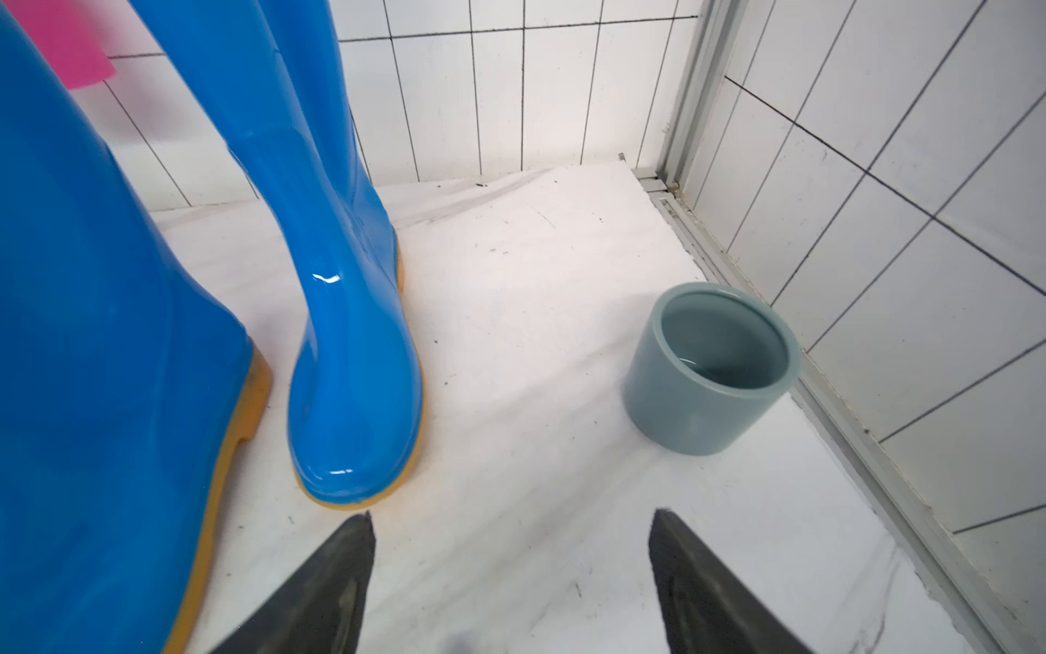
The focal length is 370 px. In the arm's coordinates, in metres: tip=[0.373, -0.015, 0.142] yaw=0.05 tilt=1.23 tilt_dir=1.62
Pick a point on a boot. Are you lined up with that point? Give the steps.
Boot: pixel (351, 340)
Going straight down, the gripper lands at: (515, 616)
Gap right in the image ~ -0.094 m
Gap up in the image ~ 0.110 m
Image right, in the arm's axes = (cos(yaw), sin(yaw)) = (cos(0.05), sin(0.05)) = (0.999, 0.050)
Image up, in the arm's axes = (-sin(yaw), cos(yaw)) = (-0.050, 0.999)
Move = gap right * image right + gap up * image up = -0.094 * (0.999, 0.050) + 0.110 * (-0.050, 0.999) = (-0.099, 0.105) m
Target = tip + move = (0.373, -0.015) + (-0.099, 0.105) = (0.274, 0.090) m
Length of the move = sqrt((-0.099)**2 + 0.105**2) = 0.144 m
Lined up (within 0.02 m)? 0.144 >= 0.02, so no
